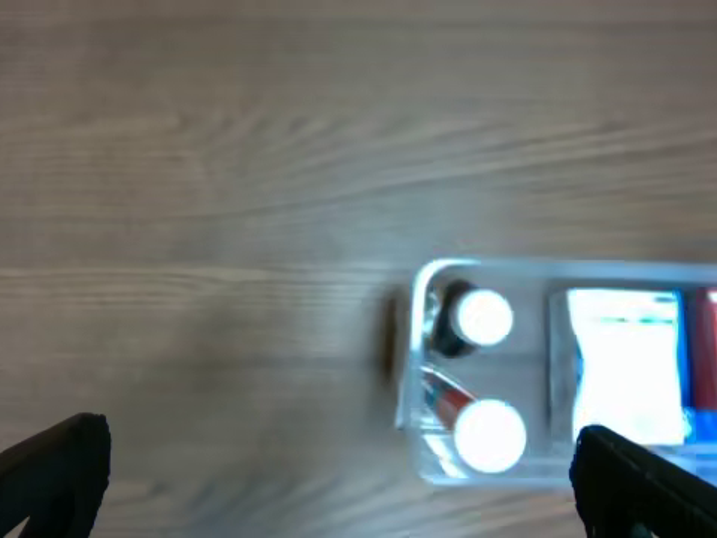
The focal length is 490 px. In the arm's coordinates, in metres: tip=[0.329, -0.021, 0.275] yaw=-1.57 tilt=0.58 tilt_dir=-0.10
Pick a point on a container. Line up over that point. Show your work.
Container: at (502, 372)
Where the gripper would land: (313, 357)
Offset right in the picture ~ 0.150 m
Offset up in the picture ~ -0.012 m
Picture right, in the arm's axes = (cos(yaw), sin(yaw)) = (cos(-1.57), sin(-1.57)) = (0.001, -1.000)
Picture up, in the arm's axes = (-sin(yaw), cos(yaw)) = (1.000, 0.001)
Move = offset right * picture right + offset up * picture up = 0.150 * (0.001, -1.000) + (-0.012) * (1.000, 0.001) = (-0.012, -0.150) m
New position = tip + move = (0.329, -0.021) + (-0.012, -0.150) = (0.317, -0.171) m
Distance to move = sqrt((-0.012)**2 + (-0.150)**2) = 0.150 m
Lined up before moving (within 0.02 m)? 0.150 >= 0.02, so no
